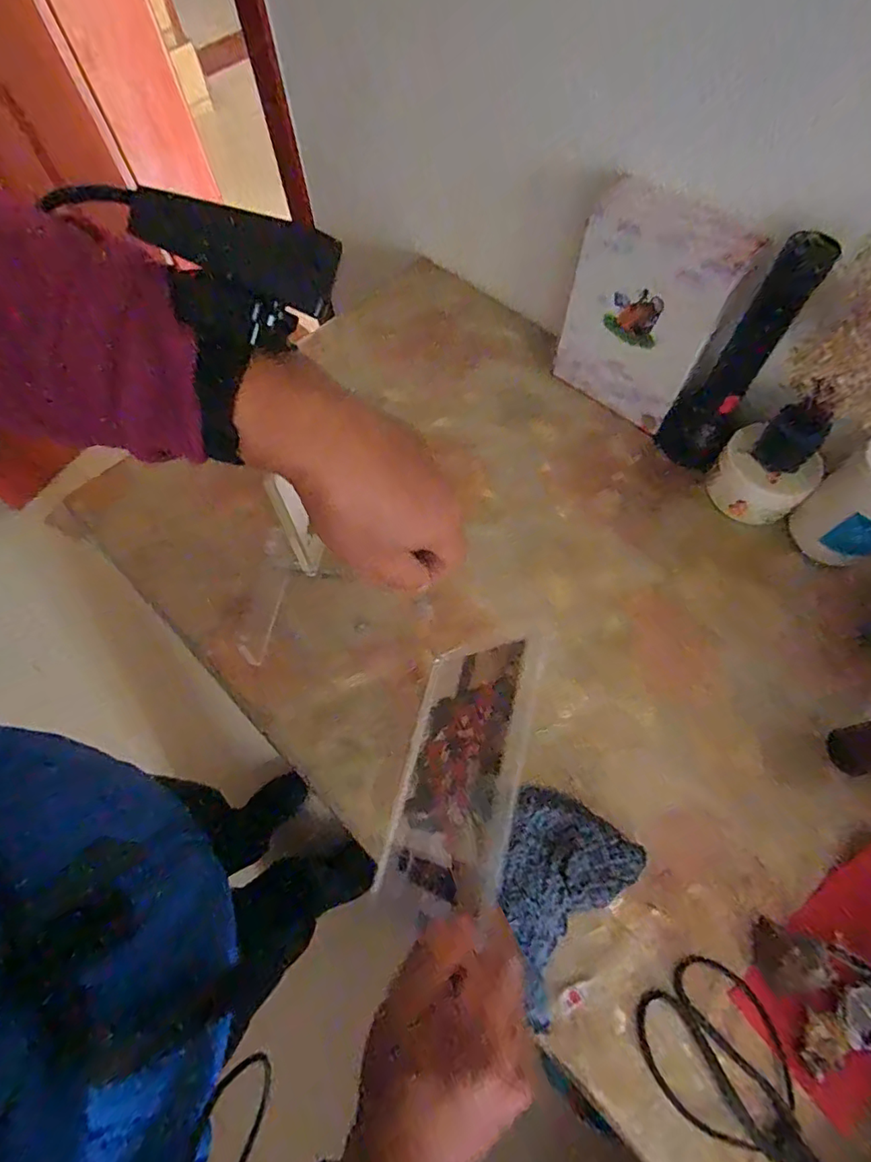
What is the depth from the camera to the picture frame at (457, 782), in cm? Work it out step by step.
Edges: (484, 648), (421, 925)
Real size across the line of sight ≈ 19.9 cm
Size in pixels = √((484 - 421)² + (925 - 648)²) = 284 px
Focal length ≈ 520 px
Depth = focal length · real size / size in pixels = 520 · 19.9 / 284 = 36.4 cm
